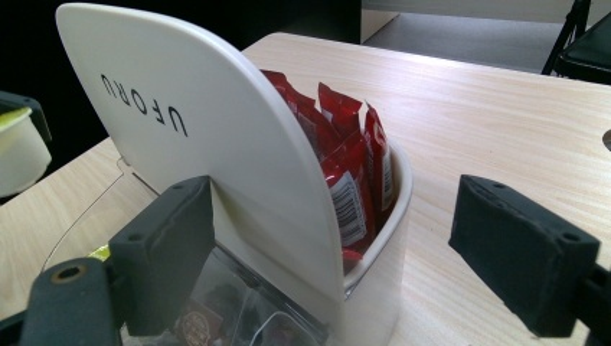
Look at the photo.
Does the raised lid at (179, 123) appear deeper in the image than the spot at pixel (201, 71)?
Answer: yes
Does the spot at pixel (486, 258) appear deeper in the image than the spot at pixel (487, 139)?
Answer: no
Does the spot at pixel (91, 162) appear deeper in the image than the spot at pixel (183, 77)?
Answer: yes
